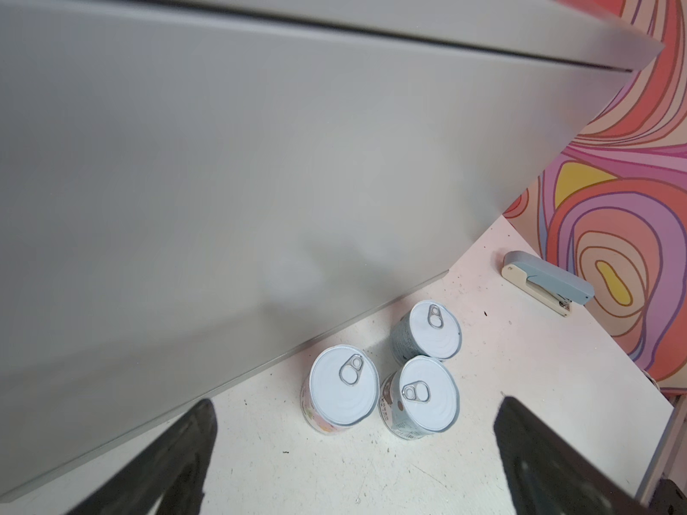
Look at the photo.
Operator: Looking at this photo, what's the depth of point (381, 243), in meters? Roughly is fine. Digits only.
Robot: 0.24
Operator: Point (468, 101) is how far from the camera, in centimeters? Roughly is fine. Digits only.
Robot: 15
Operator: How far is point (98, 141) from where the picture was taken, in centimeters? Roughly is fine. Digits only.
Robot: 8
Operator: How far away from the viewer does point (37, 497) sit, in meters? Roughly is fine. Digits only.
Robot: 0.25
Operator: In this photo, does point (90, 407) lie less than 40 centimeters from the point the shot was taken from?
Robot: yes
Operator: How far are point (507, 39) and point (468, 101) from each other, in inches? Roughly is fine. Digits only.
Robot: 1
